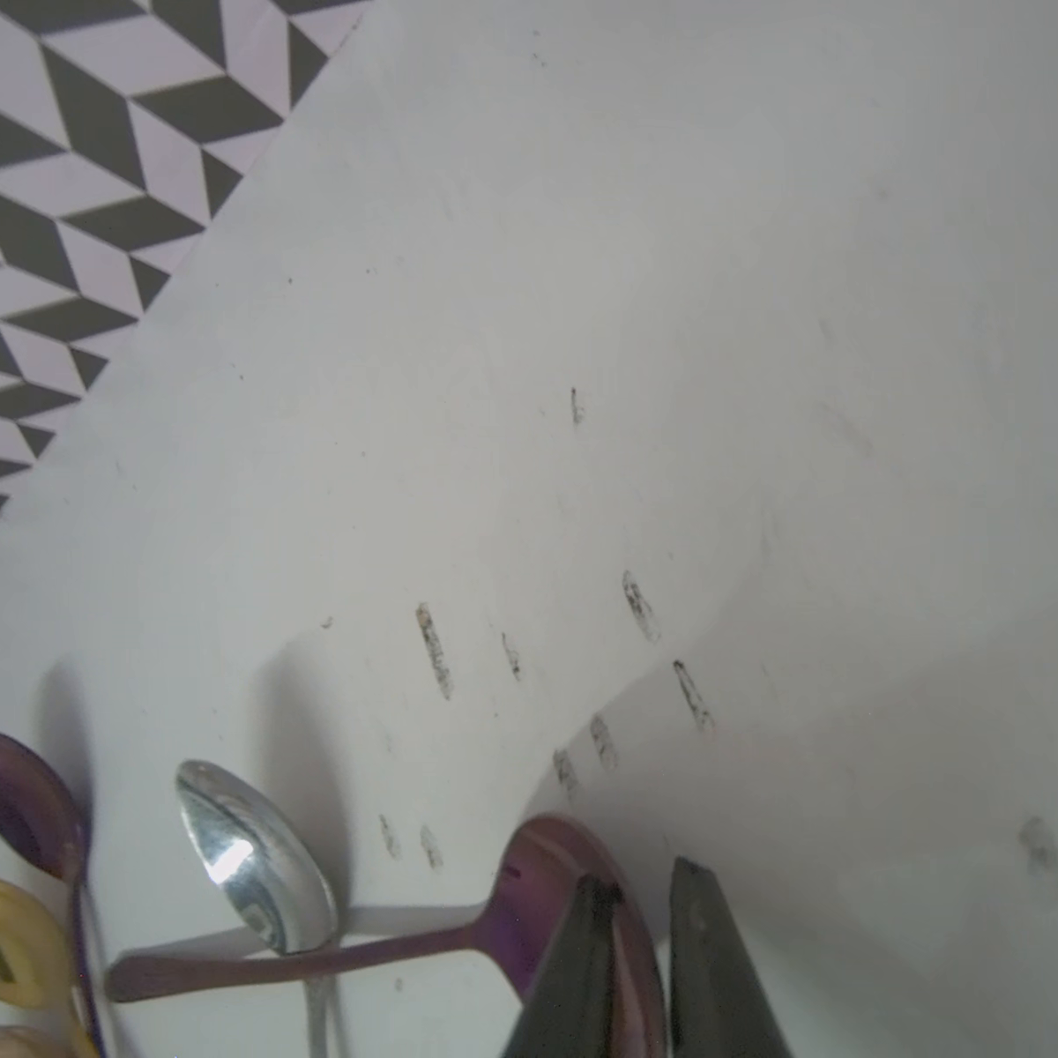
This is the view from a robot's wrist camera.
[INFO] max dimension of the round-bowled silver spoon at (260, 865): 2 inches
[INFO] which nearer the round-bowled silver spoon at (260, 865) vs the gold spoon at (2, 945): the round-bowled silver spoon
